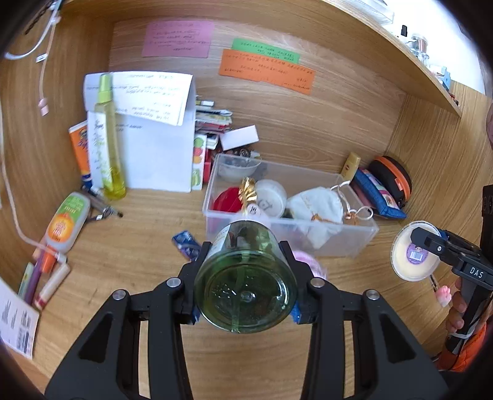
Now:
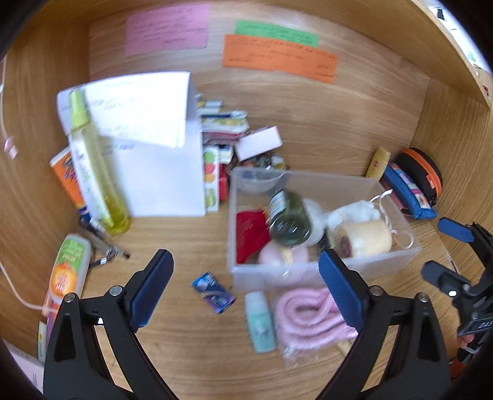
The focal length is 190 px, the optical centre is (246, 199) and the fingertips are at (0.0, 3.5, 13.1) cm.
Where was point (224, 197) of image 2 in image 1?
[207, 179]
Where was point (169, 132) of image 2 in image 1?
[173, 114]
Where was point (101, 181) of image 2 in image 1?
[110, 151]
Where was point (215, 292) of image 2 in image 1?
[190, 245]
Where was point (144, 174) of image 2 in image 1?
[146, 150]
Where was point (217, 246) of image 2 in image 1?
[196, 214]
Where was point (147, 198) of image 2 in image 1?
[144, 171]
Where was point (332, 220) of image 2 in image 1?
[294, 201]
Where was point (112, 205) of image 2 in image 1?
[114, 174]
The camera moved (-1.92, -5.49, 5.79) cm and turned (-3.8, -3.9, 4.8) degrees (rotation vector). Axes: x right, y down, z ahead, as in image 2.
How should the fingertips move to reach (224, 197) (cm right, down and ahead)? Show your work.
Match in image 1: (207, 179)
Lens distortion: small
Without the rotation = (207, 179) rotated by (3.8, 3.9, -4.8) degrees = (218, 169)
Shift in y = 169 - 197 = -28 px
Pixels from centre = 169 - 199 = -30 px
Depth = (focal length * move down - pixels from centre * move ahead) / shift = (190 * (-5.49) - (-30) * 5.79) / (-28) = (-1043.1 - (-173.7)) / (-28) = -869.4 / (-28) = 31.1 cm
Right of the camera = (x - centre x) * depth / focal length = (224 - 246) * 31.1 / 190 = -3.6 cm
Down from the camera = (y - centre y) * depth / focal length = (197 - 199) * 31.1 / 190 = -0.3 cm
From the fingertips = (right, down, depth) - fingertips = (-3.6, -0.3, 31.1) - (0.0, 3.5, 13.1) = (-3.6, -3.8, 18.0) cm
Would the fingertips close on that exact spot? no
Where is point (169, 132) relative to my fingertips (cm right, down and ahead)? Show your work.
Match in image 1: (173, 114)
Lens distortion: too large to triangulate
Depth ≈ 15.7 cm
Right of the camera ≈ -7.1 cm
Down from the camera ≈ -6.2 cm
From the fingertips = (right, down, depth) - fingertips = (-7.1, -6.2, 15.7) - (0.0, 3.5, 13.1) = (-7.1, -9.7, 2.6) cm
Would the fingertips close on that exact spot? no
